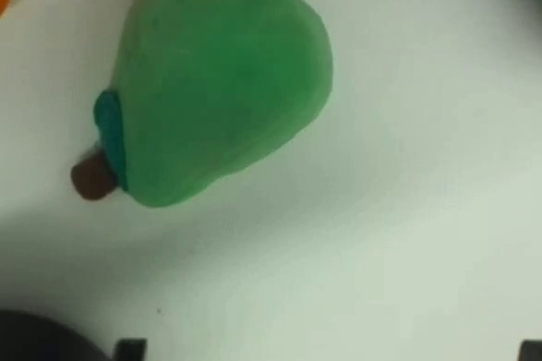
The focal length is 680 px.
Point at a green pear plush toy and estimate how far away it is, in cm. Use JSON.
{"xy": [218, 90], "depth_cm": 18.1}
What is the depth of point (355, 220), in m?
0.251
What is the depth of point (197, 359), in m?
0.267
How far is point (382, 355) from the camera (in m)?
0.267
